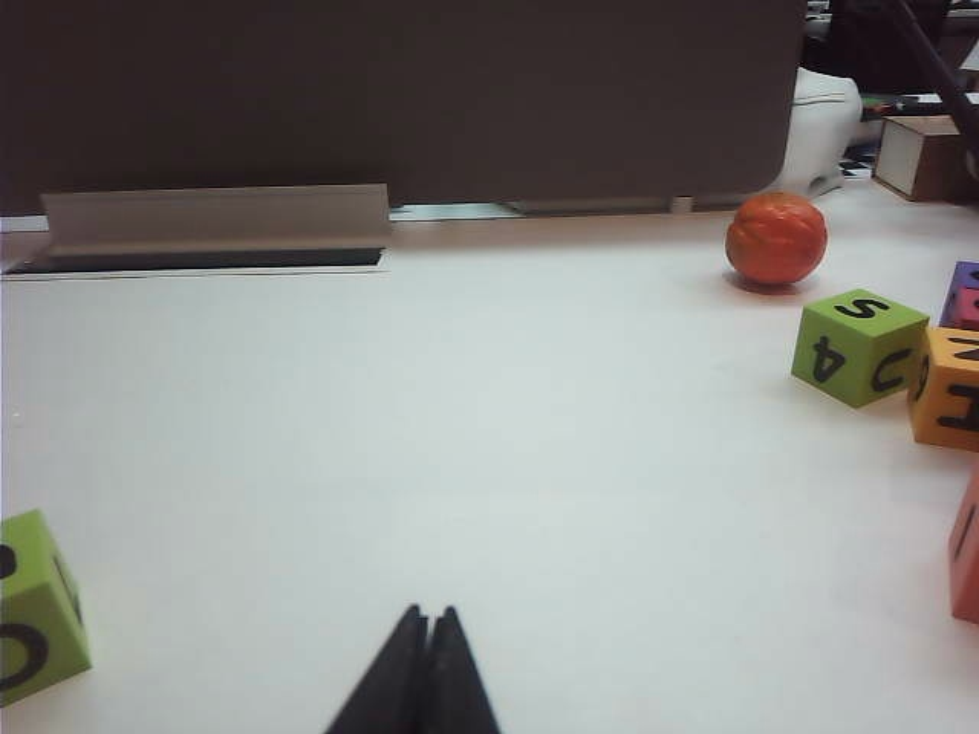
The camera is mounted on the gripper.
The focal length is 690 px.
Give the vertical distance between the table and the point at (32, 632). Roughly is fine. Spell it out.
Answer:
three centimetres
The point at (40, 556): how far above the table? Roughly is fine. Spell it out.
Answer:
five centimetres
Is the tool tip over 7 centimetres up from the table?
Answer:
yep
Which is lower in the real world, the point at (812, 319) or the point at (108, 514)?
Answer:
the point at (108, 514)
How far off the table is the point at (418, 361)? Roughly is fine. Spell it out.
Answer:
zero centimetres
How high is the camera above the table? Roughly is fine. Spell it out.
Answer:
twenty-four centimetres
